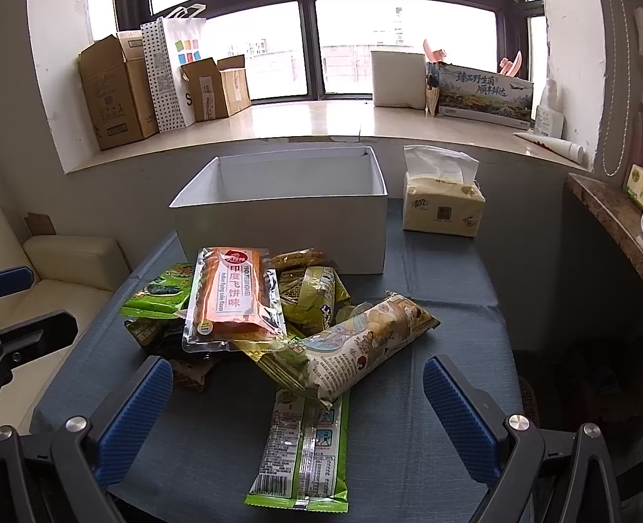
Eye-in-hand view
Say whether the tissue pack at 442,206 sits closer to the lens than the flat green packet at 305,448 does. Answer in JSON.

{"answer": false}

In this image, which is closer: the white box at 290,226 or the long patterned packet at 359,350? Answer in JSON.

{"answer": "long patterned packet"}

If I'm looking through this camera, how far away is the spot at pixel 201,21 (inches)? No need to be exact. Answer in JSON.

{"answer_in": 31}

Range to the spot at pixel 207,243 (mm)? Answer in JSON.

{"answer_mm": 403}

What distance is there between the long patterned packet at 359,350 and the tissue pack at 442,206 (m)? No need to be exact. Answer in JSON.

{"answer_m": 0.31}

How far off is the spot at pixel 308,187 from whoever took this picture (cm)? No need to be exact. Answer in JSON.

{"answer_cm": 56}

